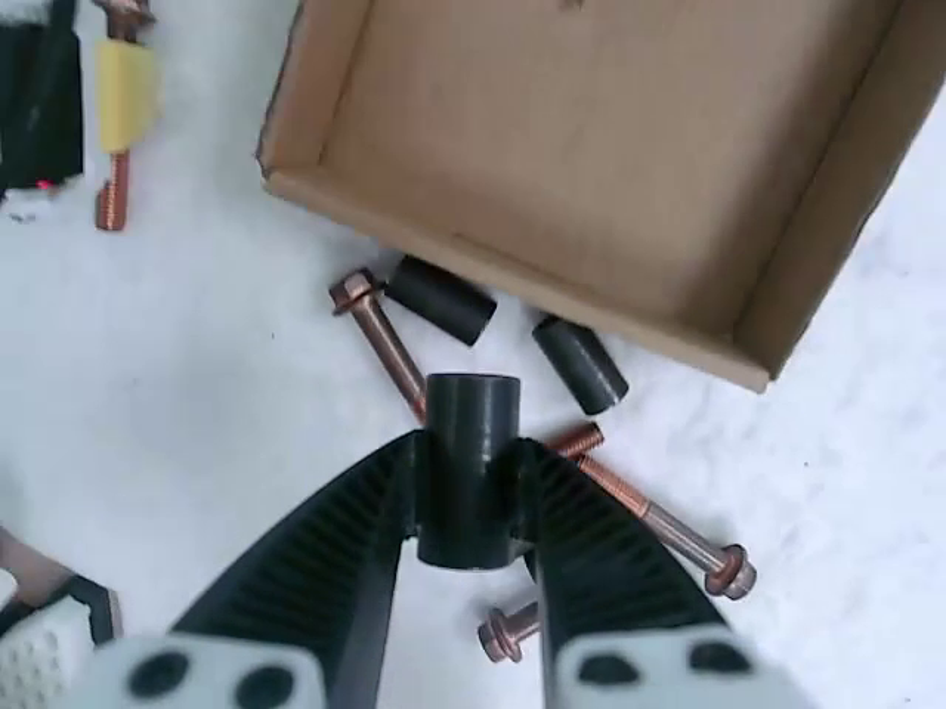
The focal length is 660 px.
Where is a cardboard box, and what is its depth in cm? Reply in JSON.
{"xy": [665, 170], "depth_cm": 21.3}
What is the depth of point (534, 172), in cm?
21.3
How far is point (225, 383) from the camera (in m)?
0.23
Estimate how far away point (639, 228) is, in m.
0.22
